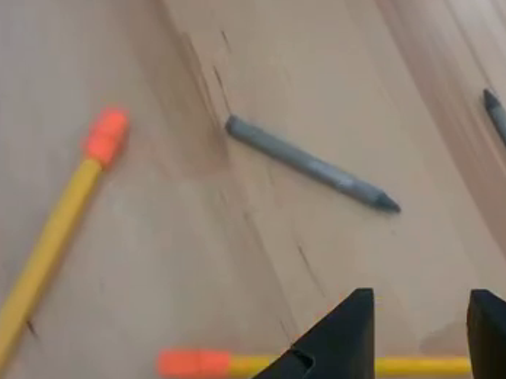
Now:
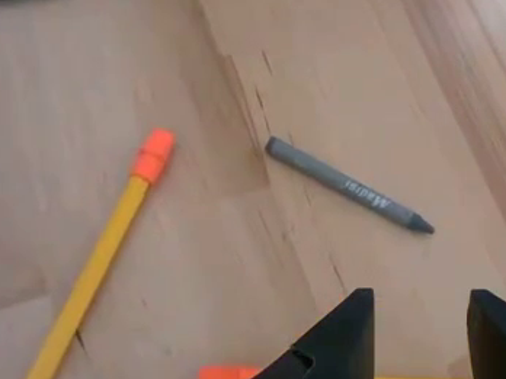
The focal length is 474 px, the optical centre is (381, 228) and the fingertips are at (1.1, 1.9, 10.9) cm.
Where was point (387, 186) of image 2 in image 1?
[352, 167]
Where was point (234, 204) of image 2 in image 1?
[194, 185]
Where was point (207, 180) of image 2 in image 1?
[165, 162]
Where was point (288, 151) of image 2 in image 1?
[249, 131]
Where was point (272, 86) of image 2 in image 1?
[231, 64]
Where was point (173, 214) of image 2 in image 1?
[130, 196]
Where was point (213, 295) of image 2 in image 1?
[173, 279]
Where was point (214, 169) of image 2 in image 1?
[172, 150]
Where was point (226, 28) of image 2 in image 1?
[182, 5]
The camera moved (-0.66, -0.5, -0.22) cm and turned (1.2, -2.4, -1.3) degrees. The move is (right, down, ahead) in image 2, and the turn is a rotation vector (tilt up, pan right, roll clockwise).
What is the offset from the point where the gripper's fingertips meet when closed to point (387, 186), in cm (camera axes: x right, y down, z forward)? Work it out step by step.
In image 1: (352, 167)
Lens distortion: small
Corrected for the turn = (352, 167) rotated by (-1.2, 2.4, 1.3) degrees = (373, 177)
Disparity in x = 373 - 387 = -14 px
Pixels from centre = 373 - 381 = -8 px
Depth = (focal length * move right - pixels from centre * move ahead) / disparity = (474 * (-0.66) - (-8) * (-0.22)) / (-14) = (-312.84 - 1.76) / (-14) = -314.6 / (-14) = 22.5 cm
Right of the camera = (x - centre x) * depth / focal length = (387 - 381) * 22.5 / 474 = 0.3 cm
Down from the camera = (y - centre y) * depth / focal length = (186 - 228) * 22.5 / 474 = -2.0 cm
From the fingertips = (right, down, depth) - fingertips = (0.3, -2.0, 22.5) - (1.1, 1.9, 10.9) = (-0.8, -3.9, 11.6) cm
Would closing now pinch that exact spot? no
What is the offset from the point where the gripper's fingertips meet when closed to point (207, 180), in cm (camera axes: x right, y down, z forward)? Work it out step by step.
In image 1: (165, 162)
Lens distortion: small
Corrected for the turn = (165, 162) rotated by (-1.2, 2.4, 1.3) degrees = (190, 169)
Disparity in x = 190 - 207 = -17 px
Pixels from centre = 190 - 381 = -191 px
Depth = (focal length * move right - pixels from centre * move ahead) / disparity = (474 * (-0.66) - (-191) * (-0.22)) / (-17) = (-312.84 - 42.02) / (-17) = -354.86 / (-17) = 20.9 cm
Right of the camera = (x - centre x) * depth / focal length = (207 - 381) * 20.9 / 474 = -7.7 cm
Down from the camera = (y - centre y) * depth / focal length = (180 - 228) * 20.9 / 474 = -2.1 cm
From the fingertips = (right, down, depth) - fingertips = (-7.7, -2.1, 20.9) - (1.1, 1.9, 10.9) = (-8.8, -4.0, 10.0) cm
Would closing now pinch that exact spot? no
